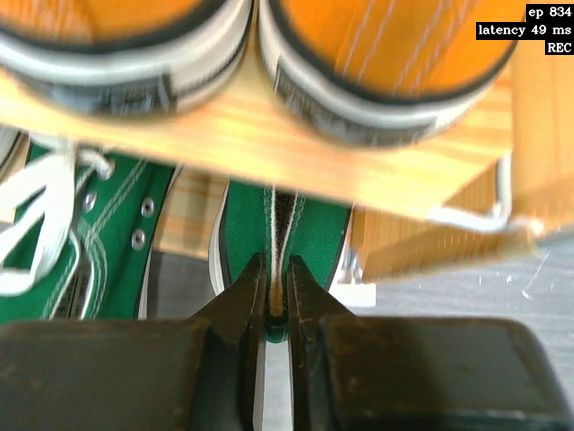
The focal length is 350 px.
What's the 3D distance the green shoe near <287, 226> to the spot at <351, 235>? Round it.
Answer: Roughly 11 centimeters.
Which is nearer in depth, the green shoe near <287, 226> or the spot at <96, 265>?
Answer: The green shoe near <287, 226>.
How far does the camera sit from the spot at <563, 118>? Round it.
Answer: Roughly 9 centimeters.
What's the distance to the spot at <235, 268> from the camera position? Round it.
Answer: Roughly 15 centimeters.
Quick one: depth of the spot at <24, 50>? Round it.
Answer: Roughly 6 centimeters.
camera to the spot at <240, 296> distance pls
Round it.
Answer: Roughly 10 centimeters.
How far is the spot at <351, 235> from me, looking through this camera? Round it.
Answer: Roughly 23 centimeters.
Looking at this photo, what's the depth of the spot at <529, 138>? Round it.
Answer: Roughly 10 centimeters.
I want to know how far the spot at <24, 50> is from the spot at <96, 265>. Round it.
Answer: Roughly 11 centimeters.
